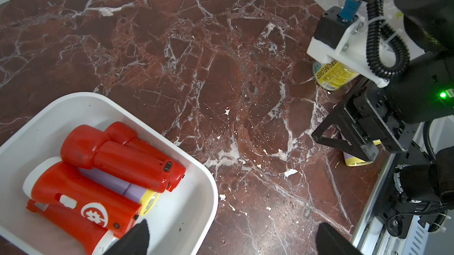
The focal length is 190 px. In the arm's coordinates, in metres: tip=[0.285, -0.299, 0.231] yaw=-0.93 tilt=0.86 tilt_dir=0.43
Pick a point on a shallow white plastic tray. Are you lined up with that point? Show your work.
Shallow white plastic tray: pixel (183, 208)
Going straight down, the gripper lands at: (202, 213)
Offset right in the image ≈ -0.025 m
Offset up in the image ≈ 0.005 m
Image right, in the arm's axes = (cos(yaw), sin(yaw)) = (cos(-0.93), sin(-0.93)) = (0.598, -0.802)
Image up, in the arm's axes = (-sin(yaw), cos(yaw)) = (0.802, 0.598)
Move = offset right · image right + offset up · image up = -0.025 · (0.598, -0.802) + 0.005 · (0.802, 0.598) = (-0.011, 0.023) m
Target = tip + move = (0.285, -0.299) + (-0.011, 0.023) = (0.274, -0.276) m
Length of the move = √((-0.011)² + 0.023²) = 0.025 m
Lined up (within 0.02 m)? 0.025 ≥ 0.02, so no
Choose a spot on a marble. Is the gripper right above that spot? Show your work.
Marble: pixel (183, 37)
Going straight down, the gripper lands at: (202, 213)
Offset right in the image ≈ -0.050 m
Offset up in the image ≈ 0.308 m
Image right, in the arm's axes = (cos(yaw), sin(yaw)) = (cos(-0.93), sin(-0.93)) = (0.598, -0.802)
Image up, in the arm's axes = (-sin(yaw), cos(yaw)) = (0.802, 0.598)
Move = offset right · image right + offset up · image up = -0.050 · (0.598, -0.802) + 0.308 · (0.802, 0.598) = (0.217, 0.224) m
Target = tip + move = (0.285, -0.299) + (0.217, 0.224) = (0.502, -0.075) m
Length of the move = √(0.217² + 0.224²) = 0.312 m
Lined up (within 0.02 m)? 0.312 ≥ 0.02, so no
